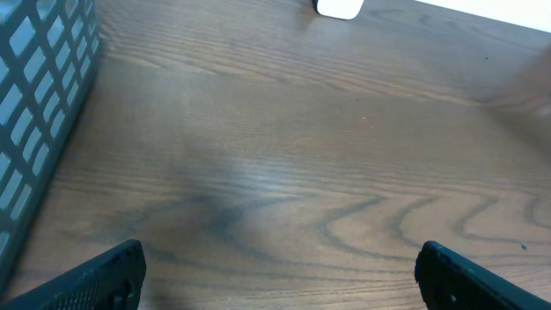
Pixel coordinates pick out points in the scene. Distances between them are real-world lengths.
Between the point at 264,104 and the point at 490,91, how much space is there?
0.468 meters

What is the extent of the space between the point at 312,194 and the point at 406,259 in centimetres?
12.9

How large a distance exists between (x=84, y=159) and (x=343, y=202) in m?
0.280

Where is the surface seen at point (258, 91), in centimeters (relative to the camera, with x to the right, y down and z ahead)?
(-2.3, -8.7, 39.1)

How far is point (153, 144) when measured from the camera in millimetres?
310

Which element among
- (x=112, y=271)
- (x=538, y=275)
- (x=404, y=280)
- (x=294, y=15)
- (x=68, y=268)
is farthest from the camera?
(x=294, y=15)

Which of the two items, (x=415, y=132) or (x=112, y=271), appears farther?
(x=415, y=132)

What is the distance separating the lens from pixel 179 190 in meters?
0.292

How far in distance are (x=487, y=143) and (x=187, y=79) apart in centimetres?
47.6

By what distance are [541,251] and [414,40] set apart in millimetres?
416

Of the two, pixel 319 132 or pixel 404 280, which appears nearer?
pixel 404 280

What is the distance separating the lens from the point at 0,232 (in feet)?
0.637

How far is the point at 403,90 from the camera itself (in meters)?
0.475

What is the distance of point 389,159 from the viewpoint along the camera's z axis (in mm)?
388

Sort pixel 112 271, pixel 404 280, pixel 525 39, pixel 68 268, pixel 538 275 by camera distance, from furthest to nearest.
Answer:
pixel 525 39, pixel 538 275, pixel 404 280, pixel 68 268, pixel 112 271

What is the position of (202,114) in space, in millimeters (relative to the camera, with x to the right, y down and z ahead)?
(-89, -49, 347)

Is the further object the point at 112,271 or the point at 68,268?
the point at 68,268

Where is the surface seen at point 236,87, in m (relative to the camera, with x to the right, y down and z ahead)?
(-0.052, -0.090, 0.383)

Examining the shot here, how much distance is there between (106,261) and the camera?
82 mm

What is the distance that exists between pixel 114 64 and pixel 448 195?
1.522 feet

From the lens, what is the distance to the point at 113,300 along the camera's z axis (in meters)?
0.085

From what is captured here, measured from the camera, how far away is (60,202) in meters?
0.257

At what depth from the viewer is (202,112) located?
0.349m
